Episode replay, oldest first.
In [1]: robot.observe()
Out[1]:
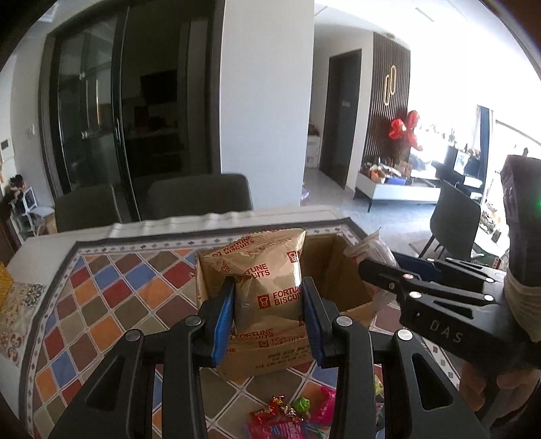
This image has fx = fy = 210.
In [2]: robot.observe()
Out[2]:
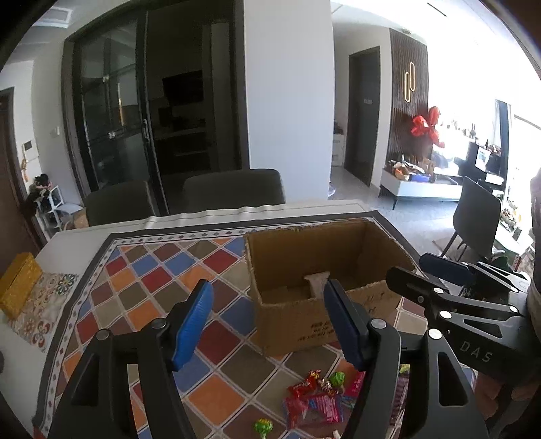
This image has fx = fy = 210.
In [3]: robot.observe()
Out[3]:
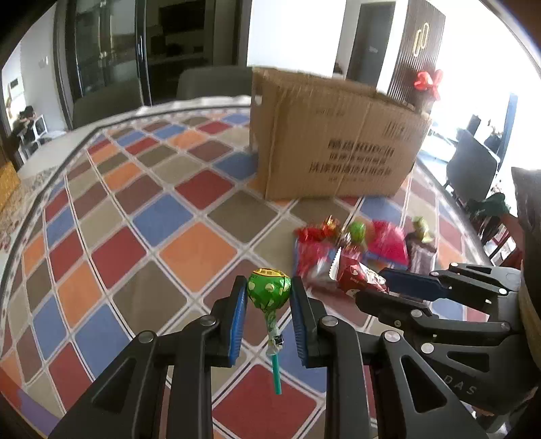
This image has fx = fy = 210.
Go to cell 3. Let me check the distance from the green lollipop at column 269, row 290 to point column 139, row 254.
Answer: approx 18 centimeters
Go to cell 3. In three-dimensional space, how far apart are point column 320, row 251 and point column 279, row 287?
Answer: The distance is about 12 centimeters.
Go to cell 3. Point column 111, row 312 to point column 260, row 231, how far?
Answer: Approximately 19 centimeters.
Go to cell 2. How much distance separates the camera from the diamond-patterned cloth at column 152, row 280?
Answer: Somewhere near 43 centimeters.
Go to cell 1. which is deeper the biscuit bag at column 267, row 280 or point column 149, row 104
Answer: That's point column 149, row 104.
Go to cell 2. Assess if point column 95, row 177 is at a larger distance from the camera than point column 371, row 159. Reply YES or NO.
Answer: NO
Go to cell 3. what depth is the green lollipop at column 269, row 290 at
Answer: Close to 11 centimeters.
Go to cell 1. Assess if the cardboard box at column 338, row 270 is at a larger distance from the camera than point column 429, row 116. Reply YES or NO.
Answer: NO
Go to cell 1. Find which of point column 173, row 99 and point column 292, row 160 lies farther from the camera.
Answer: I'd go with point column 173, row 99.
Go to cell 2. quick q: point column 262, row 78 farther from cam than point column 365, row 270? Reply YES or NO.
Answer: YES
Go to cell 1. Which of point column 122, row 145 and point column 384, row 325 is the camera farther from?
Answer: I'd go with point column 122, row 145.
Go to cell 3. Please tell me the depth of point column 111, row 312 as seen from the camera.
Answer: That's 16 centimeters.
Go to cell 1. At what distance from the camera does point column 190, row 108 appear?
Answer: I'd say 122 centimeters.
